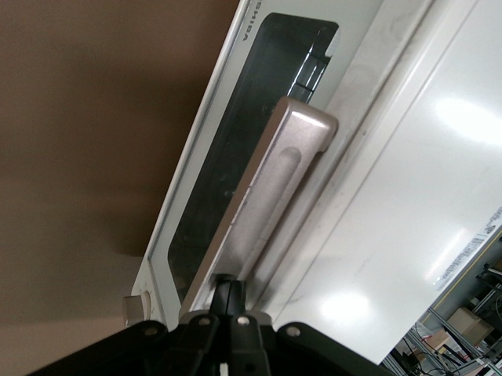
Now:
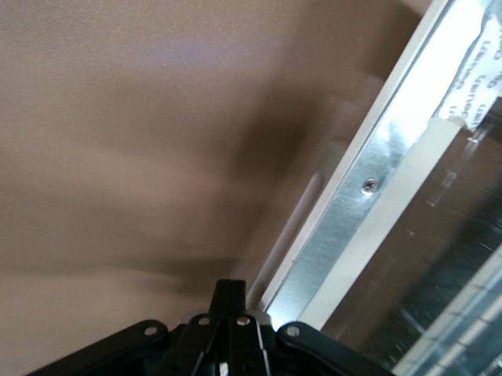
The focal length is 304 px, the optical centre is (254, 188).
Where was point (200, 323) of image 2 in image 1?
on the gripper
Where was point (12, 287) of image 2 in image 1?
out of view
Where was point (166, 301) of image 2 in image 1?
out of view
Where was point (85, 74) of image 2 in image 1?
out of view
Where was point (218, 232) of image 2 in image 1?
out of view
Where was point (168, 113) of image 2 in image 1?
out of view
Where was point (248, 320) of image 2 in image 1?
on the gripper
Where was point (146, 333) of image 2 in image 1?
on the gripper
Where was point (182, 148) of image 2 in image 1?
out of view
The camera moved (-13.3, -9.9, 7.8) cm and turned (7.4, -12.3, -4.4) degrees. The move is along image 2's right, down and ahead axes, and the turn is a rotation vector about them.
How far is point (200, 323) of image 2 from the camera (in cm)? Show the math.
Match in image 1: it moves with the camera, so can't triangulate
Depth ~ 10.6 cm
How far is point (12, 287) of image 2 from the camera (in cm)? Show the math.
Match in image 1: out of view, so can't triangulate
Depth ~ 15.3 cm
